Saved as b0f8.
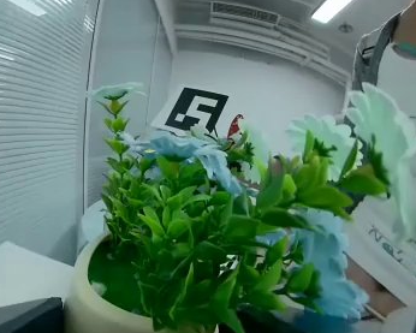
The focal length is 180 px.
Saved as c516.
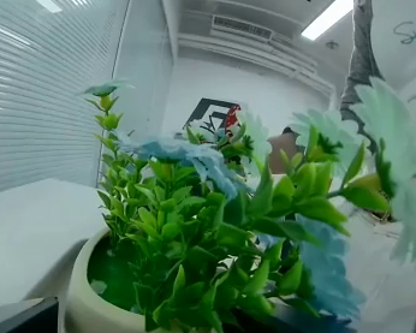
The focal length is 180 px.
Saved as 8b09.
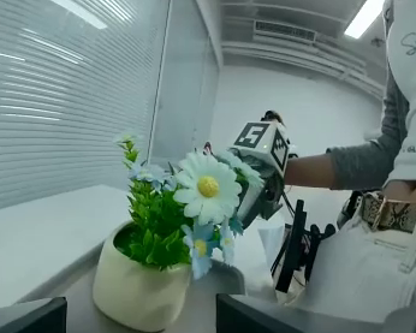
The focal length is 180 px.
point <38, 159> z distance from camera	16 in
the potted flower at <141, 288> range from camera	5 in
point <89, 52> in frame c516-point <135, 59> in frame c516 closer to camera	point <89, 52> in frame c516
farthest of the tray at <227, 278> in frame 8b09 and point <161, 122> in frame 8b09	point <161, 122> in frame 8b09
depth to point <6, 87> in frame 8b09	11 in
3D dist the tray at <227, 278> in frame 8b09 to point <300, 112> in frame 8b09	137 in
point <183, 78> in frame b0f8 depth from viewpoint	114 in
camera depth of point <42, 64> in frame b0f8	17 in
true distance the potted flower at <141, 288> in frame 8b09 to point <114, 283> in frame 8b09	1 in
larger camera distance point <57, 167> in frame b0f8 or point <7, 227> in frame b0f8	point <57, 167> in frame b0f8
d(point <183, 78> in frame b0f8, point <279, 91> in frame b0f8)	61 in
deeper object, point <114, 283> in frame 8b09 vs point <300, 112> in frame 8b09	point <300, 112> in frame 8b09
